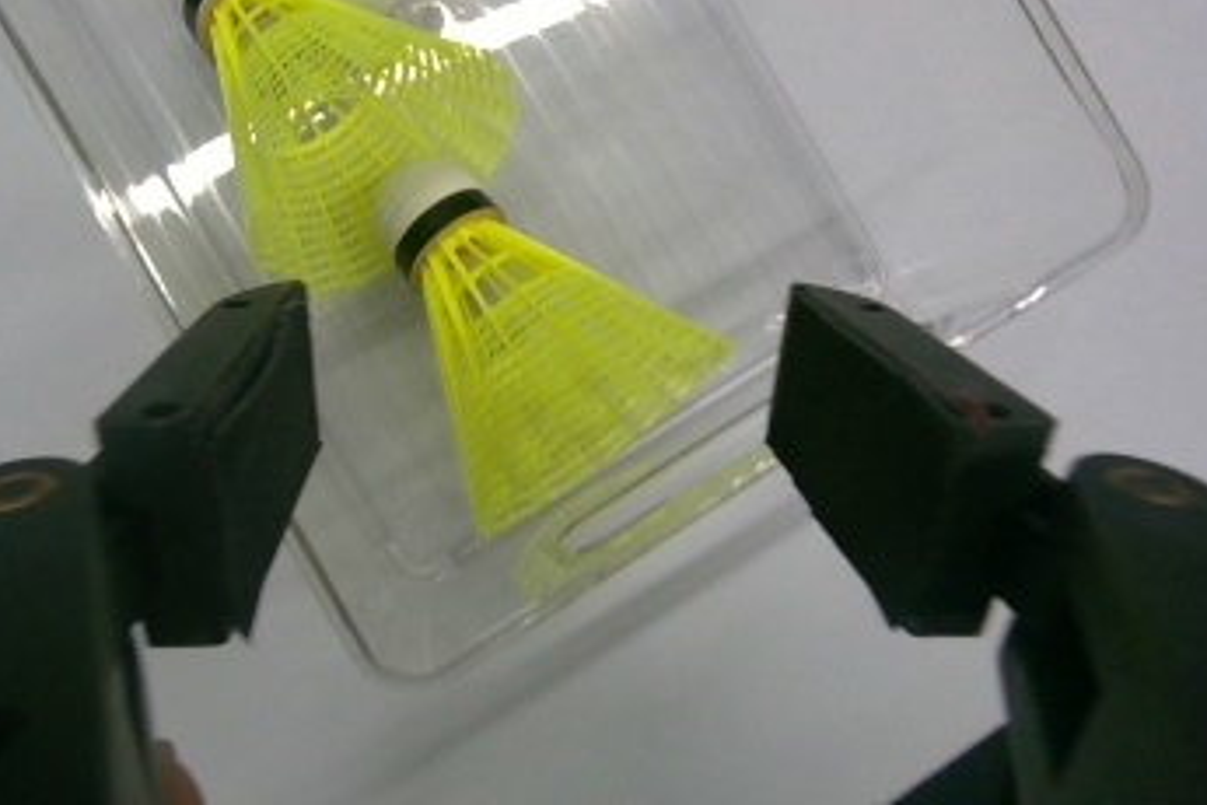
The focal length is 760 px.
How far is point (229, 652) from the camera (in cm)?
18.4
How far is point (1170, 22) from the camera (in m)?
0.223
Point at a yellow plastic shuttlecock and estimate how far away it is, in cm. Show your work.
Location: (568, 358)
Endpoints: (390, 176), (616, 452)
Span in pixels = √((616 − 390)² + (452 − 176)²) = 357 px
Actual span ≈ 7.9 cm
Depth = focal length × actual span / span in pixels = 760 × 7.9 / 357 = 16.8 cm
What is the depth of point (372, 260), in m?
0.187
